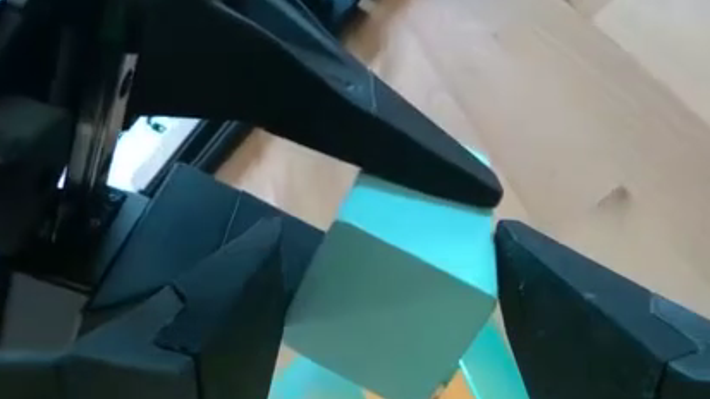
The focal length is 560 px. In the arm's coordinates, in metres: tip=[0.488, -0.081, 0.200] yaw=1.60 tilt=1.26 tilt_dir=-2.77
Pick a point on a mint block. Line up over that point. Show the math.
Mint block: pixel (389, 296)
Where the gripper would land: (395, 243)
Error right in the image ≈ -0.001 m
Error up in the image ≈ -0.012 m
Image right, in the arm's axes = (cos(yaw), sin(yaw)) = (cos(1.60), sin(1.60)) = (-0.029, 1.000)
Image up, in the arm's axes = (-sin(yaw), cos(yaw)) = (-1.000, -0.029)
Move = error right · image right + error up · image up = -0.001 · (-0.029, 1.000) + (-0.012) · (-1.000, -0.029) = (0.012, -0.001) m
Target = tip + move = (0.488, -0.081) + (0.012, -0.001) = (0.500, -0.082) m
Distance to move = √(0.012² + (-0.001)²) = 0.012 m
Lined up before moving (within 0.02 m)? 0.012 < 0.02, so yes
